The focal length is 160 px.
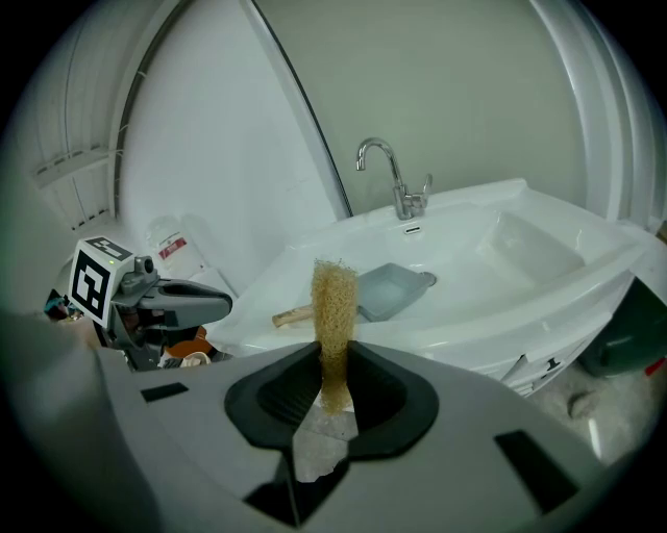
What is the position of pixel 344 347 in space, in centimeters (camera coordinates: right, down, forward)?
(0.7, 5.5, 9.8)

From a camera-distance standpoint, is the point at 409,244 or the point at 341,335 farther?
the point at 409,244

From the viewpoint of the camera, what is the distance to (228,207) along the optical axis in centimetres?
73.9

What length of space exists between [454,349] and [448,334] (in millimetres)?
17

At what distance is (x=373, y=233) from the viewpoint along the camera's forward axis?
50.2 centimetres

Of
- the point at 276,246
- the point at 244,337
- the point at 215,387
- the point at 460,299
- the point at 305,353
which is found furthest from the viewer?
the point at 276,246

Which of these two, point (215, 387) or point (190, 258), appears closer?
point (215, 387)

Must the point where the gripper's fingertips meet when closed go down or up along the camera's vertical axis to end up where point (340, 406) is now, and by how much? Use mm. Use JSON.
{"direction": "down", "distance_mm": 57}

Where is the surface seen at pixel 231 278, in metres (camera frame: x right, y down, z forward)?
(-0.769, 0.095, 1.062)

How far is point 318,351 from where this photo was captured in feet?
0.32

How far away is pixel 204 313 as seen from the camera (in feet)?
0.47

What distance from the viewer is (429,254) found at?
1.514 feet

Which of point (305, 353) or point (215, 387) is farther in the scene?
point (305, 353)

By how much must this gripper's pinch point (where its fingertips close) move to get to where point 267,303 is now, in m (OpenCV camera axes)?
(-0.177, 0.051, 0.302)

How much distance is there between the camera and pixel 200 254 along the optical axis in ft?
3.26

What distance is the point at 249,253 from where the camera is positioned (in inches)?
34.12

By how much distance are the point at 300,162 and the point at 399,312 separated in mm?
615

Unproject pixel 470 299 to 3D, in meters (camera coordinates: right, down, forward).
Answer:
(0.315, 0.077, 0.292)

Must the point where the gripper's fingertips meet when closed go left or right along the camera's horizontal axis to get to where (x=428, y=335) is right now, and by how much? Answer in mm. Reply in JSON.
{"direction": "right", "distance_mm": 110}

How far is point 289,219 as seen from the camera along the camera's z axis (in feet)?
2.23

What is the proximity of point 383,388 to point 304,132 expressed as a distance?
73.4 centimetres

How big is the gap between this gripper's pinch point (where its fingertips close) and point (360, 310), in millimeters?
273

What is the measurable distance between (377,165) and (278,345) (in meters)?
0.74

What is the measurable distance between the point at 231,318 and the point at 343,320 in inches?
15.48

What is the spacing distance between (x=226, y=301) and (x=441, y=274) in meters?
0.52

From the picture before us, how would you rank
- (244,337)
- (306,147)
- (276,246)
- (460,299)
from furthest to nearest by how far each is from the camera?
(276,246) > (306,147) > (460,299) > (244,337)

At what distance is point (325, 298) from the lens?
0.10 metres
